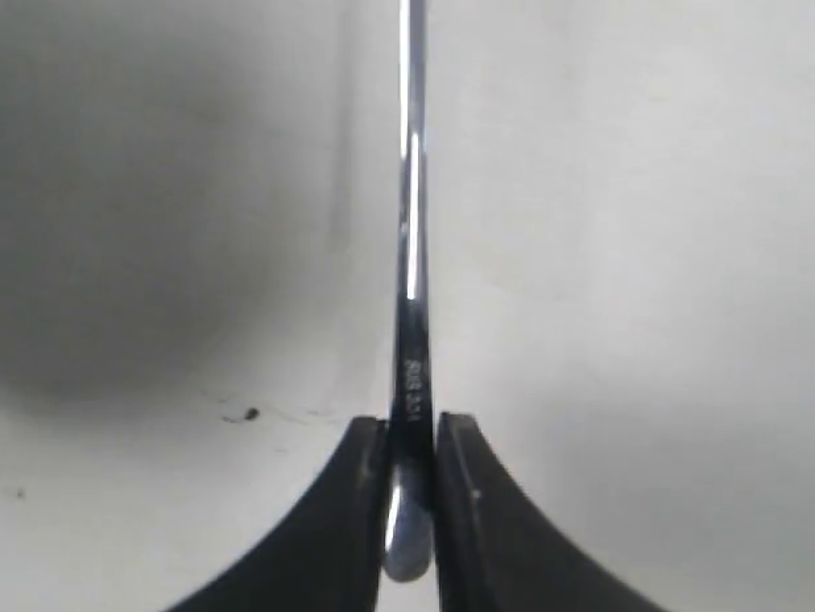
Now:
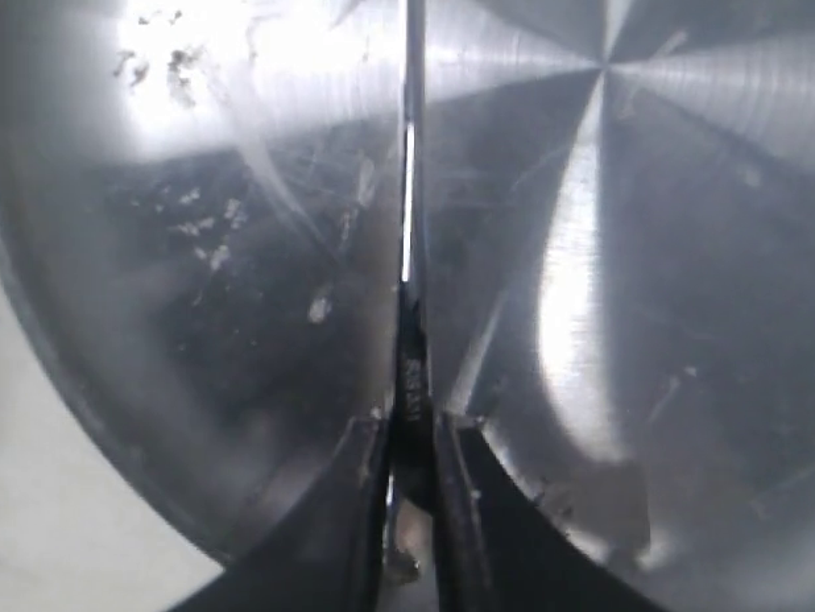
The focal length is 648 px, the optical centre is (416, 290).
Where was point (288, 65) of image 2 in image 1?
out of view
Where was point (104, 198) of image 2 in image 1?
out of view
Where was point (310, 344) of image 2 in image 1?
out of view
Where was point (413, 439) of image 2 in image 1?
moved
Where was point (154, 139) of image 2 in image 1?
out of view
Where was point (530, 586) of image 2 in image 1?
on the gripper
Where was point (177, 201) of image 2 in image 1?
out of view
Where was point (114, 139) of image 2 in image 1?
out of view
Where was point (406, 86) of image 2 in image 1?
out of view
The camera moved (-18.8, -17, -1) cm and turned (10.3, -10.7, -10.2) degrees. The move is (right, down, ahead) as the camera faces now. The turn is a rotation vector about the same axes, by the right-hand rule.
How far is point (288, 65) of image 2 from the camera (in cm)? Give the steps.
Same point in image 1: out of view, so can't triangulate
Estimated depth ≈ 13.9 cm
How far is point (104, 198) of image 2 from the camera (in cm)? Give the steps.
Same point in image 1: out of view, so can't triangulate
Estimated depth ≈ 13.9 cm
